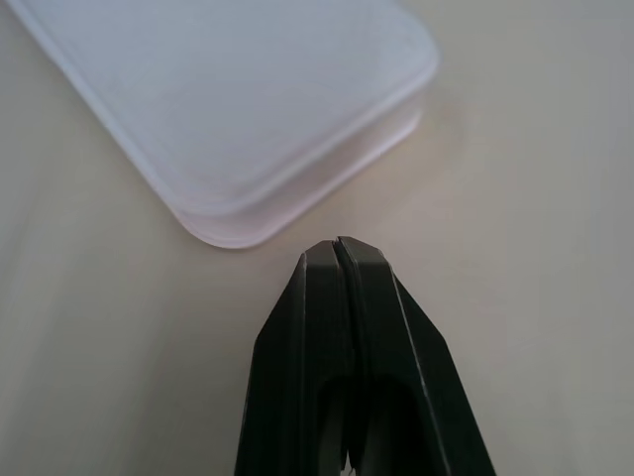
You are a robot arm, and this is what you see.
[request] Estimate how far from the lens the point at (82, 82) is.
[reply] 12.4 cm
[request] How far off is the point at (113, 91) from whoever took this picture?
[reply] 12.0 cm
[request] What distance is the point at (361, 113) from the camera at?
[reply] 10.7 cm
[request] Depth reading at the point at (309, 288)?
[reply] 6.7 cm
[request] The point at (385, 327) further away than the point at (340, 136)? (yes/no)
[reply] no
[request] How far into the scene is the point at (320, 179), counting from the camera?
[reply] 11.1 cm
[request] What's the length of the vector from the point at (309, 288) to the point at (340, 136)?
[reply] 5.2 cm
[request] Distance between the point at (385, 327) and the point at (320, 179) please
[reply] 5.9 cm
